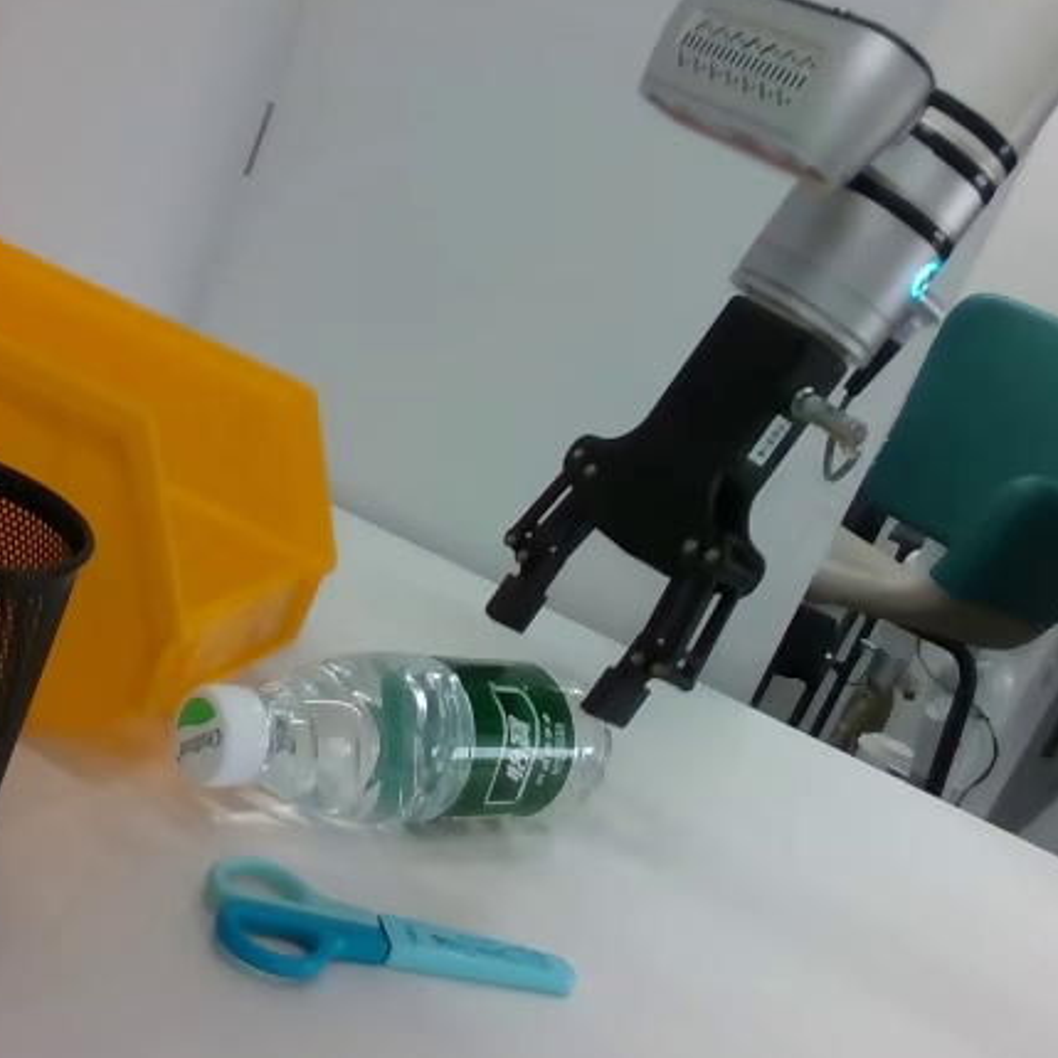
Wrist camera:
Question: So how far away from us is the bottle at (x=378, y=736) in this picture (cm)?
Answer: 50.9 centimetres

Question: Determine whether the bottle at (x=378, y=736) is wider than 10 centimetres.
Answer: No

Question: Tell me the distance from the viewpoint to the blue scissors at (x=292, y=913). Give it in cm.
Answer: 44.3 centimetres

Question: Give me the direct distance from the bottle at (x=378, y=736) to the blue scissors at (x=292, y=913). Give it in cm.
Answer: 8.2 centimetres

